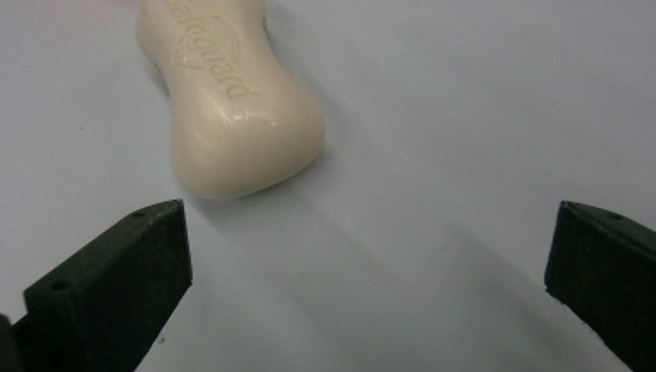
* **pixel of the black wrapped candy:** Black wrapped candy not visible
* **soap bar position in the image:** (232, 103)
